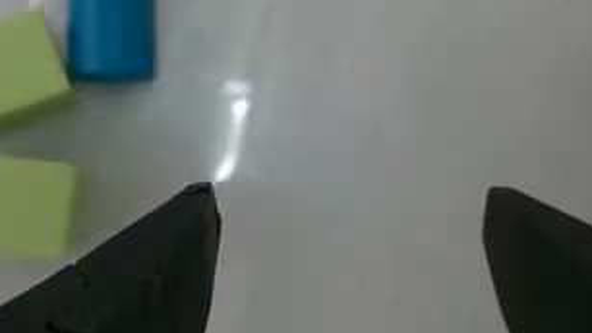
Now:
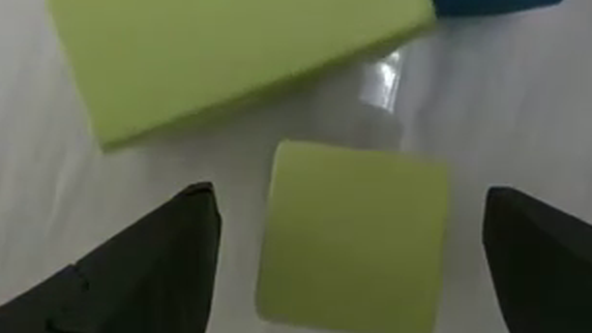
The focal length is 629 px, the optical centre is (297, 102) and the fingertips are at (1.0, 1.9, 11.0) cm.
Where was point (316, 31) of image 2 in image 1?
[2, 97]
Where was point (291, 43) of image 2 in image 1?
out of view
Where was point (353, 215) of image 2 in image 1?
[22, 193]
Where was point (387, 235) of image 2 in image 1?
[41, 202]
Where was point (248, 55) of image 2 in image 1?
out of view
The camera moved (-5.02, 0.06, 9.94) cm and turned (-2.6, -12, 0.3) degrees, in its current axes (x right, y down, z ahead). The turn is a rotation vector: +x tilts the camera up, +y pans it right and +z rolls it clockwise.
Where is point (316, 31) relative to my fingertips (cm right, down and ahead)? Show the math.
Match in image 1: (2, 97)
Lens distortion: small
Corrected for the turn = (2, 97) rotated by (2.6, 12, -0.3) degrees = (150, 71)
Shift in x = 150 - 316 = -166 px
Pixels from centre = 150 - 297 = -147 px
Depth = (focal length * move right - pixels from centre * move ahead) / shift = (629 * (-5.02) - (-147) * 9.94) / (-166) = (-3157.58 - (-1461.18)) / (-166) = -1696.4 / (-166) = 10.2 cm
Right of the camera = (x - centre x) * depth / focal length = (316 - 297) * 10.2 / 629 = 0.3 cm
Down from the camera = (y - centre y) * depth / focal length = (31 - 102) * 10.2 / 629 = -1.2 cm
From the fingertips = (right, down, depth) - fingertips = (0.3, -1.2, 10.2) - (1.0, 1.9, 11.0) = (-0.7, -3.1, -0.8) cm
Is that point where the fingertips would close? no
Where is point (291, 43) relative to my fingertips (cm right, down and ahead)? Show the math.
Match in image 1: out of view, so can't triangulate
Depth ≈ 10.2 cm
Right of the camera = (x - centre x) * depth / focal length = (291 - 297) * 10.2 / 629 = -0.1 cm
Down from the camera = (y - centre y) * depth / focal length = (43 - 102) * 10.2 / 629 = -1.0 cm
From the fingertips = (right, down, depth) - fingertips = (-0.1, -1.0, 10.2) - (1.0, 1.9, 11.0) = (-1.1, -2.9, -0.8) cm
Is that point where the fingertips would close? no
